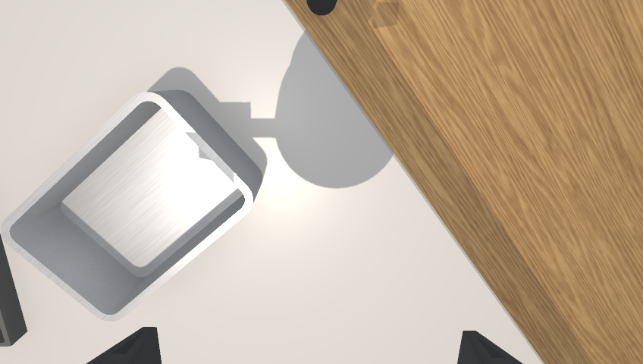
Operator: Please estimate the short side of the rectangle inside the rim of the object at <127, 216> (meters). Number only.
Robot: 0.08
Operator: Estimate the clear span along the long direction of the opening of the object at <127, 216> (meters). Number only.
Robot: 0.13
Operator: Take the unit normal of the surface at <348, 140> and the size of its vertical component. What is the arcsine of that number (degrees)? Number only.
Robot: 90
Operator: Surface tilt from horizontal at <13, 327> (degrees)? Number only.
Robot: 90
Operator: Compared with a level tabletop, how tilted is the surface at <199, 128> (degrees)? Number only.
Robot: 90
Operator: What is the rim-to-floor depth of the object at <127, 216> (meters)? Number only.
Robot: 0.05
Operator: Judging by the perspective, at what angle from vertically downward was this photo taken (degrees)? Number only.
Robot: 16
